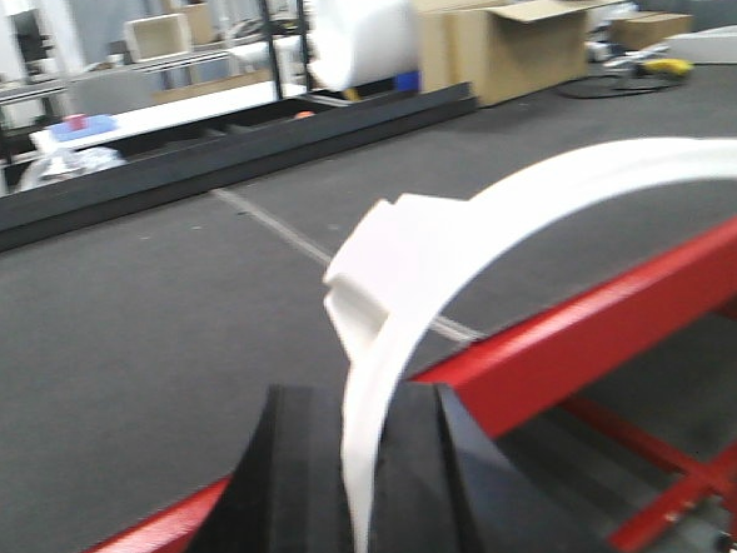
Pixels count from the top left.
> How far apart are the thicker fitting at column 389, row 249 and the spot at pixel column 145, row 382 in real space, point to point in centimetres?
64.3cm
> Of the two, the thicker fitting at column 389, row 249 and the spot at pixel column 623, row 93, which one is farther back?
the spot at pixel column 623, row 93
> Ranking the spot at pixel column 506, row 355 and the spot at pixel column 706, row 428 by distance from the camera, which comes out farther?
the spot at pixel column 706, row 428
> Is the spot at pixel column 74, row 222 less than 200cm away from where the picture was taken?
yes
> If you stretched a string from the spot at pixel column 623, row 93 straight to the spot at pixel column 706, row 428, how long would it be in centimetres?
85.3cm
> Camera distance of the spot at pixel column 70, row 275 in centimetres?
103.3cm
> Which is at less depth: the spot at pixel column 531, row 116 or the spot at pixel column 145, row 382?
the spot at pixel column 145, row 382
